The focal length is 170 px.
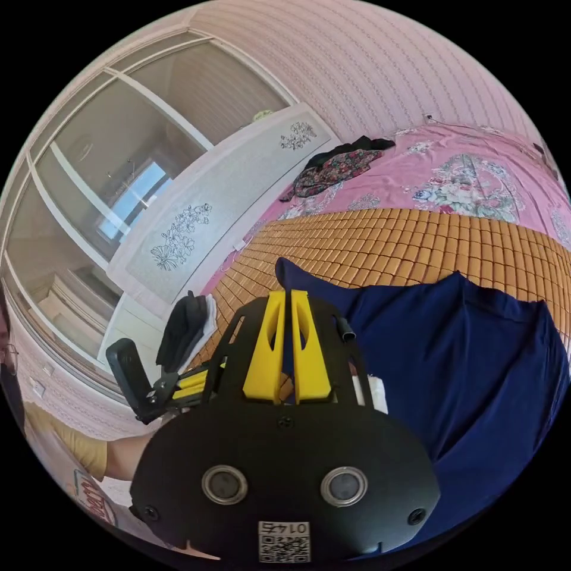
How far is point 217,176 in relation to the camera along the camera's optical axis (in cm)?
67.3

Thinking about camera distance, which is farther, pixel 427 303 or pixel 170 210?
pixel 170 210

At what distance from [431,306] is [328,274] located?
0.611 feet

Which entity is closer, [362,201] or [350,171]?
[362,201]

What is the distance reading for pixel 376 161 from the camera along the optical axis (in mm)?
476

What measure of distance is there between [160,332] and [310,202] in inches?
39.76

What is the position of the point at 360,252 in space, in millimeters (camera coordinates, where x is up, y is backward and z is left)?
(71, -286, -136)

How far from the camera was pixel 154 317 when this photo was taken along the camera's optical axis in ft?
2.36

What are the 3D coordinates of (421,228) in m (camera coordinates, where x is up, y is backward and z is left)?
(0.110, -0.225, -0.239)

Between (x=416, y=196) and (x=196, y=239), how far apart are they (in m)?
0.83

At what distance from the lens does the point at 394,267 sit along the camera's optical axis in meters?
0.22

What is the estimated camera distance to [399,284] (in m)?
0.20

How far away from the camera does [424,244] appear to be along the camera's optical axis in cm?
20.7

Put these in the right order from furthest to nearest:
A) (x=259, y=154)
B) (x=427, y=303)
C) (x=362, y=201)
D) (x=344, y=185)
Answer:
(x=259, y=154), (x=344, y=185), (x=362, y=201), (x=427, y=303)

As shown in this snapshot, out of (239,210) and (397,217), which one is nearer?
(397,217)

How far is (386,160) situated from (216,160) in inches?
30.66

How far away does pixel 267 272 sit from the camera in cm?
45.5

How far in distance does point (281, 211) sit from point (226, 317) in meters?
0.54

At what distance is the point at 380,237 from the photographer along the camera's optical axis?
274mm

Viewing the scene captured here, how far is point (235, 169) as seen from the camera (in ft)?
2.29

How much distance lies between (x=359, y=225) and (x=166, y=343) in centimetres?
62.9

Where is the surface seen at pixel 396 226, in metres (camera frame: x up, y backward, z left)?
(0.122, -0.263, -0.209)

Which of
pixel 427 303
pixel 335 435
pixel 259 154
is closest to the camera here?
pixel 335 435
